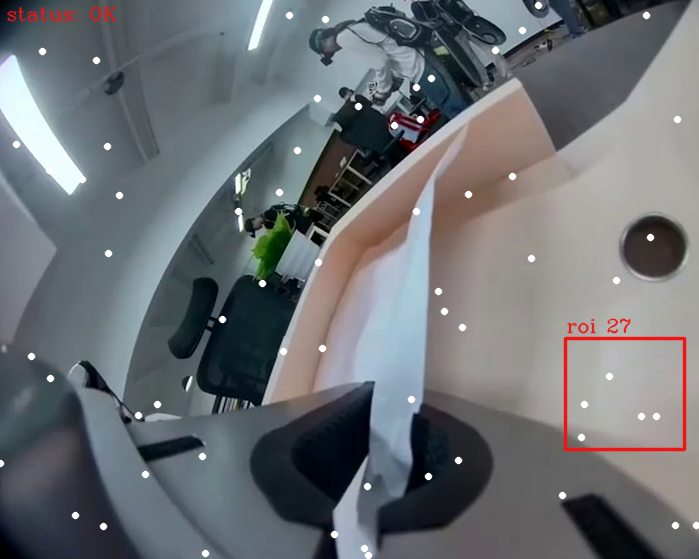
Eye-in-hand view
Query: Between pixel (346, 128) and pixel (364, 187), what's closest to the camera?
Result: Looking at pixel (346, 128) and pixel (364, 187), what sits nearer the lens is pixel (346, 128).
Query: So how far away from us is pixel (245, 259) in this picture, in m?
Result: Pixel (245, 259) appears at a camera distance of 7.15 metres.
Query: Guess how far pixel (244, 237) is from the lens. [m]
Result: The image puts pixel (244, 237) at a depth of 7.18 metres.
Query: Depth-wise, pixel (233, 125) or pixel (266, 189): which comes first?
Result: The nearer to the camera, of pixel (233, 125) and pixel (266, 189), is pixel (233, 125).
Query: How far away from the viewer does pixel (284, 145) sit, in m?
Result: The depth of pixel (284, 145) is 4.60 metres.
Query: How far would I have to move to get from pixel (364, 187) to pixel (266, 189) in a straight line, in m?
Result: The actual distance between pixel (364, 187) and pixel (266, 189) is close to 3.65 metres.
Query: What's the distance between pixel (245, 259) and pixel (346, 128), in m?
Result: The straight-line distance between pixel (245, 259) and pixel (346, 128) is 6.88 metres.
